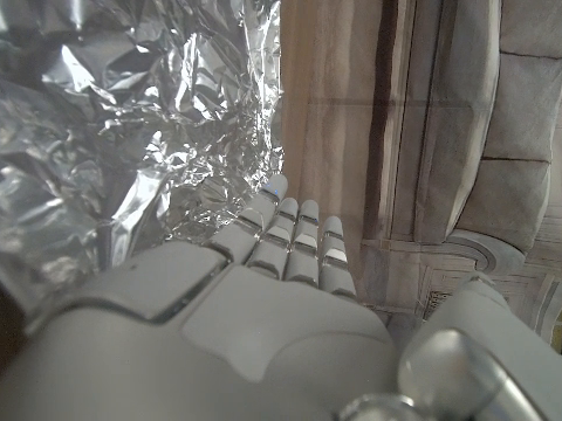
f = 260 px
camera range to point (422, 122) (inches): 20.8
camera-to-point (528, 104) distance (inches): 18.0
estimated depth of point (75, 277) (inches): 5.5
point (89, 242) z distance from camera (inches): 5.7
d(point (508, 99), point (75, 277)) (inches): 26.7
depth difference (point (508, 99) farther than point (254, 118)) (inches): 8.2
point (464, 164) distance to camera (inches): 20.1
